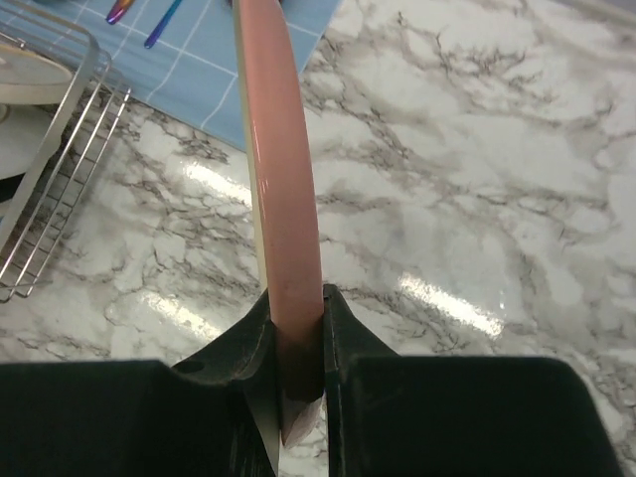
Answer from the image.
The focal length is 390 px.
dist the spot at pixel x=228, y=188 to the spot at pixel x=286, y=269 (metres)	0.38
camera depth of the spot at pixel x=292, y=123 (metres)	0.10
depth difference (the spot at pixel x=338, y=247 farther than the spot at pixel x=286, y=269) (metres)	0.33
the spot at pixel x=185, y=63 z distance from camera (metres)	0.48
real distance the spot at pixel x=338, y=247 to the spot at pixel x=541, y=294 (metres)	0.21
the spot at pixel x=228, y=188 or the spot at pixel x=490, y=316 in front	spot at pixel x=490, y=316
depth of the spot at pixel x=541, y=294 (metres)	0.39
the spot at pixel x=490, y=316 distance from the spot at pixel x=185, y=63 (metres)	0.46
